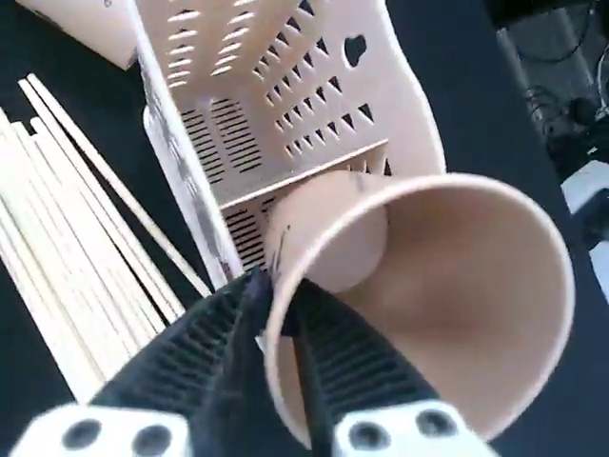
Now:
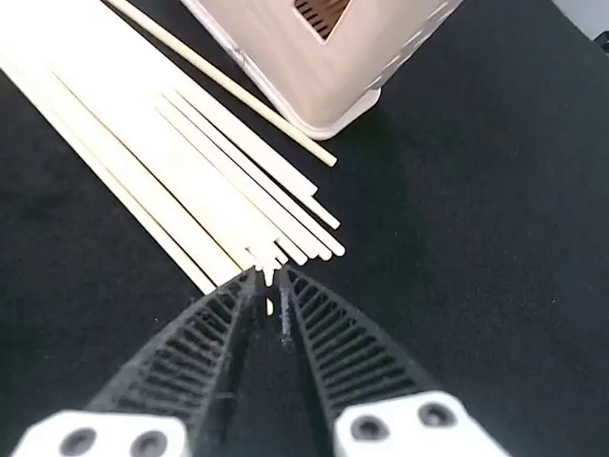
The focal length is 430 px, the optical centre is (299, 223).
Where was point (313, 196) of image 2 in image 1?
hidden
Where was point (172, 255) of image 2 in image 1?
[79, 394]
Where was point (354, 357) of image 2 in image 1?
on the gripper
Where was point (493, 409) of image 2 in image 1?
out of view
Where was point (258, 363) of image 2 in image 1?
out of view
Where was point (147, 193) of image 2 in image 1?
[71, 343]
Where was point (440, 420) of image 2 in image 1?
on the gripper
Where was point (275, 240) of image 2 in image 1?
hidden
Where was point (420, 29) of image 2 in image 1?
hidden
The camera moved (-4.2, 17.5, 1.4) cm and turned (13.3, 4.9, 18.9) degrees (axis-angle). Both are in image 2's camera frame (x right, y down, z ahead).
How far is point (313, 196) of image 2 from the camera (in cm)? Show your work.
Same point in image 1: hidden, so can't triangulate
Depth by eye ≈ 22.7 cm
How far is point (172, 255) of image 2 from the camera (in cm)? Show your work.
Same point in image 1: (79, 394)
Lens distortion: small
With the camera's turn undone = (79, 394) rotated by (-13.3, -4.9, -18.9) degrees = (92, 622)
Parallax in y = 622 - 255 = 367 px
Pixels from centre = 622 - 223 = 399 px
Depth = (focal length * move down - pixels from centre * move ahead) / parallax = (430 * 17.5 - 399 * 1.4) / 367 = (7525 - 558.6) / 367 = 6966.4 / 367 = 19.0 cm
